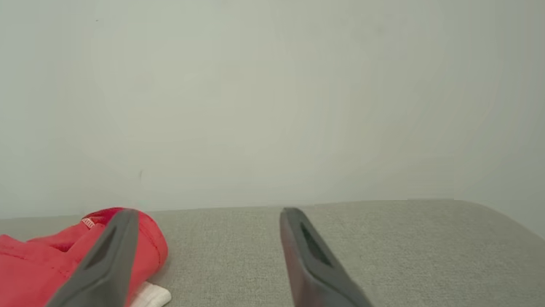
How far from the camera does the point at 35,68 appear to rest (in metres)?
0.531

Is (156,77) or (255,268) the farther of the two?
(156,77)

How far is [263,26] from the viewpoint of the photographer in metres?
0.549

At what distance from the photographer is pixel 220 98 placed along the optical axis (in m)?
0.570

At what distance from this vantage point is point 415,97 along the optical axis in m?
0.595

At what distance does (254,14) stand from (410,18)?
0.719 ft

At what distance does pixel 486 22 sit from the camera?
0.573 m

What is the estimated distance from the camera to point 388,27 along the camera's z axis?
1.849 feet

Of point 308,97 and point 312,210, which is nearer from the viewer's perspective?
point 312,210

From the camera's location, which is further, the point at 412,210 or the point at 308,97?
the point at 308,97

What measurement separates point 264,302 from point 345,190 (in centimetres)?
37.6

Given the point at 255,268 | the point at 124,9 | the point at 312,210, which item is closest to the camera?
the point at 255,268

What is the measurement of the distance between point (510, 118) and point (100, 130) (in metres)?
0.649

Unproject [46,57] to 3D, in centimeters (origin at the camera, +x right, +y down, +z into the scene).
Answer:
(-34.5, -15.0, 52.9)

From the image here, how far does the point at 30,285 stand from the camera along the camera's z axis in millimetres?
235

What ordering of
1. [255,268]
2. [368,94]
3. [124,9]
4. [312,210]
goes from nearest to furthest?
[255,268] → [312,210] → [124,9] → [368,94]

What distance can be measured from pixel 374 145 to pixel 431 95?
10.7cm

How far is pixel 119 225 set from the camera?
0.094 m

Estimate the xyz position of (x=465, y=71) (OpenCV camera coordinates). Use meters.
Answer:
(0.282, -0.117, 0.590)

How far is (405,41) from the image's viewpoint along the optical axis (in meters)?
0.570

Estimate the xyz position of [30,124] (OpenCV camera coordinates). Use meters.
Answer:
(-0.395, -0.051, 0.550)

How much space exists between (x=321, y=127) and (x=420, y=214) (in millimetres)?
206

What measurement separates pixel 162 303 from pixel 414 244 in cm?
26.2
